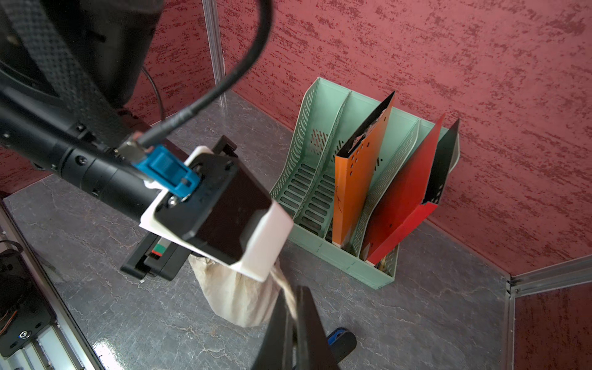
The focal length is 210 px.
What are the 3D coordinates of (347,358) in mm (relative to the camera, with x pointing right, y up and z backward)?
(113, -336, -421)

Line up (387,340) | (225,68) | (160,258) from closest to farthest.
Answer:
1. (160,258)
2. (387,340)
3. (225,68)

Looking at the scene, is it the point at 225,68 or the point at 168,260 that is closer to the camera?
the point at 168,260

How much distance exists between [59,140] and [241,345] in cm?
43.9

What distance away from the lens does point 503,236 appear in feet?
1.791

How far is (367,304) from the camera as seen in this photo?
19.04 inches

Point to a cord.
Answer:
(284,288)

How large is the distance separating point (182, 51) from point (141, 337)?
77.4 centimetres

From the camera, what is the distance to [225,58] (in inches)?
32.41

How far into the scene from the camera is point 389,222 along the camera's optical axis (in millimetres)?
389

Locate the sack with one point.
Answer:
[237,298]

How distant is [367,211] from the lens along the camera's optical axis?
539 mm

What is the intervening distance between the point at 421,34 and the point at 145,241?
1.816 ft

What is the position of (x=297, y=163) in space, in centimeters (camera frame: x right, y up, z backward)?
(1.7, 5.4, -68.6)

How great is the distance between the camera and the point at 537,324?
0.503m

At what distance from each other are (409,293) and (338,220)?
0.299 meters

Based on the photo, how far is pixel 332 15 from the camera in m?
0.501

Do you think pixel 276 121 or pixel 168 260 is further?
pixel 276 121

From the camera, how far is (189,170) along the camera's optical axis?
0.073 metres
